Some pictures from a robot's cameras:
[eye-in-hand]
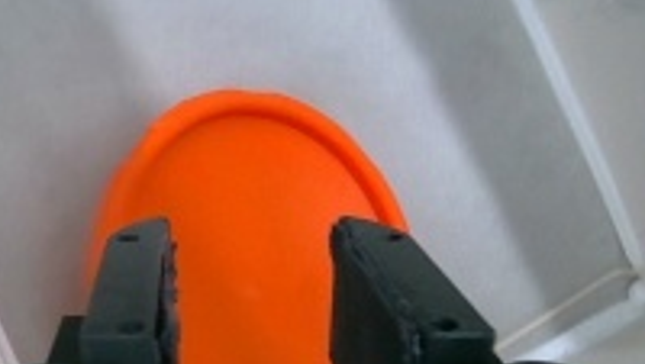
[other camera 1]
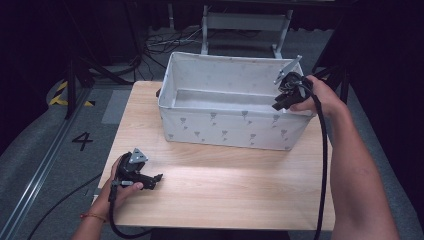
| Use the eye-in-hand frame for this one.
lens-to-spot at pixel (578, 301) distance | 13 in |
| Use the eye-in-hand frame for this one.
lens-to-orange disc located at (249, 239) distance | 10 in |
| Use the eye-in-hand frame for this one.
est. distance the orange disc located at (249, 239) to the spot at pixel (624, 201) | 7 in |
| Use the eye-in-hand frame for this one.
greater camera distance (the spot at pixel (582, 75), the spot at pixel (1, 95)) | the spot at pixel (582, 75) |
